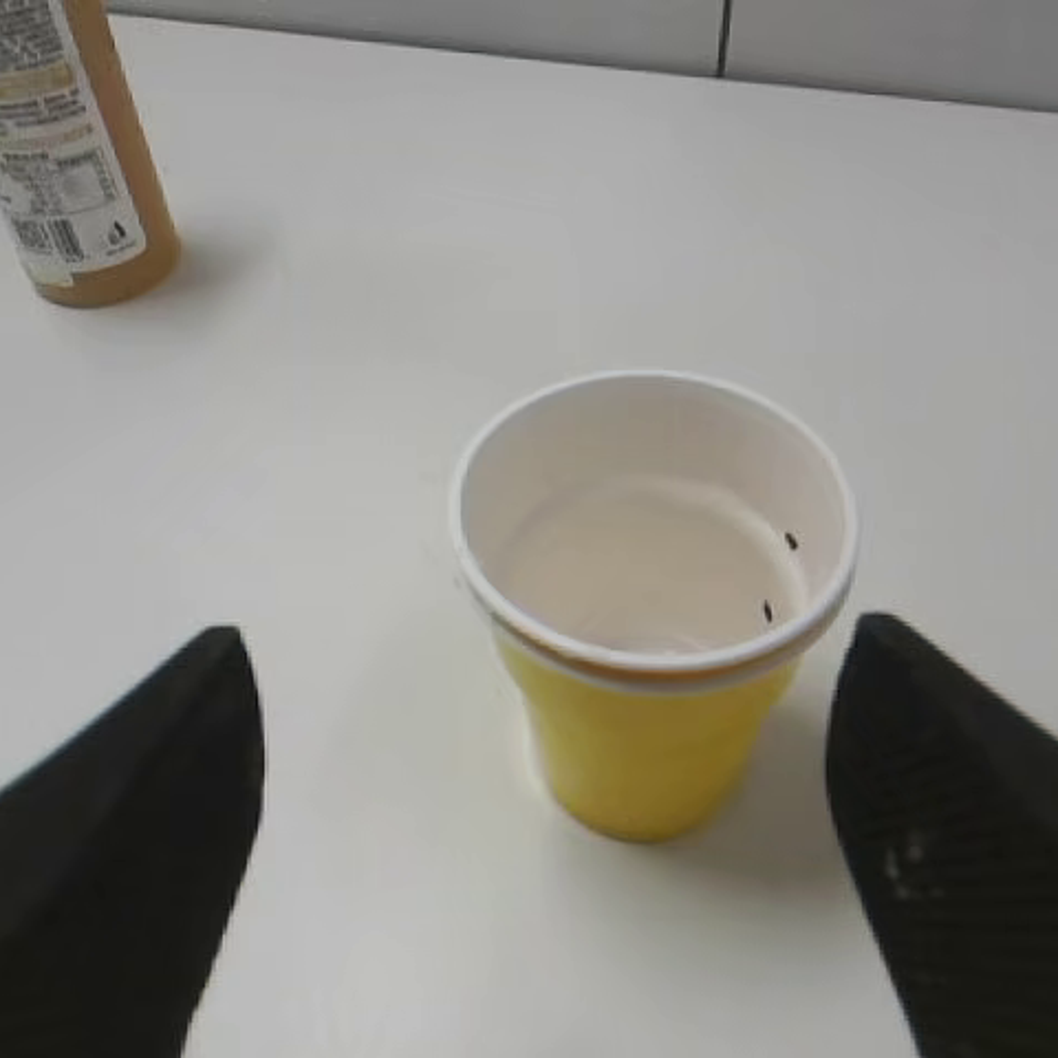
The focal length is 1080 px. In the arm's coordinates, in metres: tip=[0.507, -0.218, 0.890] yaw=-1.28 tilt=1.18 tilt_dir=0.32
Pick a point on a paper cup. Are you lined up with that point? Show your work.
Paper cup: at (653, 527)
Where the gripper would land if lowered straight down: (596, 1044)
Gap right in the image ≈ 0.018 m
Gap up in the image ≈ 0.085 m
Image right, in the arm's axes = (cos(yaw), sin(yaw)) = (cos(-1.28), sin(-1.28)) = (0.287, -0.958)
Image up, in the arm's axes = (-sin(yaw), cos(yaw)) = (0.958, 0.287)
Move = gap right × image right + gap up × image up = 0.018 × (0.287, -0.958) + 0.085 × (0.958, 0.287) = (0.087, 0.007) m
New position = tip + move = (0.507, -0.218) + (0.087, 0.007) = (0.594, -0.211) m
Distance to move = √(0.087² + 0.007²) = 0.087 m
Lined up (within 0.02 m)? 0.087 ≥ 0.02, so no
